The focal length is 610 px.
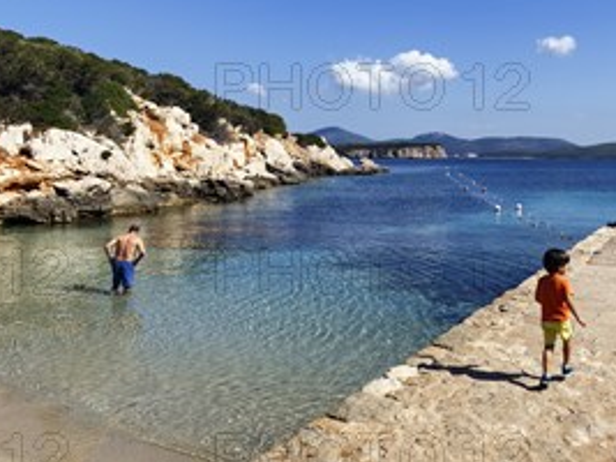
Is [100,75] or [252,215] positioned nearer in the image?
[252,215]

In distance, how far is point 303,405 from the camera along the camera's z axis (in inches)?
378

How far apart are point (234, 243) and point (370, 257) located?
636 cm

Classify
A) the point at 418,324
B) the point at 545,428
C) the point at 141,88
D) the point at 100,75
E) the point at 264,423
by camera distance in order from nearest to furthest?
the point at 545,428 < the point at 264,423 < the point at 418,324 < the point at 100,75 < the point at 141,88

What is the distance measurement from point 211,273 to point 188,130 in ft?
123

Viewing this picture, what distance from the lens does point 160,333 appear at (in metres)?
13.6

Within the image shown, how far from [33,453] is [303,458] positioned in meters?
3.62

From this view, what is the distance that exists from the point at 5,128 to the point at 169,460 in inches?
1385

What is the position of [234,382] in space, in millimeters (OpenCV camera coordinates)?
(-1046, 2361, 10647)

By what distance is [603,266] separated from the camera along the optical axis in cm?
1537

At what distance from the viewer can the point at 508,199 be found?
5226 centimetres

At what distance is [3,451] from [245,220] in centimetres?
2678

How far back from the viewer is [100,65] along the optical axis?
54.9 meters

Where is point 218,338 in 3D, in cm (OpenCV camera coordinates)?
(-162, 205, 1310)

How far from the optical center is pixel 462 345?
31.6ft

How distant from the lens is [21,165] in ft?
123

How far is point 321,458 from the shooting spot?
21.7 ft

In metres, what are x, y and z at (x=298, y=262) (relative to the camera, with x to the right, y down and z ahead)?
(-0.13, 1.00, 22.00)

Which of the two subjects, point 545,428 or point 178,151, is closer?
point 545,428

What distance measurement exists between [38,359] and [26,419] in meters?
2.78

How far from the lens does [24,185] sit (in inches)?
1427

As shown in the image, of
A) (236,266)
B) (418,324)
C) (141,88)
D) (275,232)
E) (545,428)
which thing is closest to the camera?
(545,428)

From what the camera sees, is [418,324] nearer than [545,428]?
No
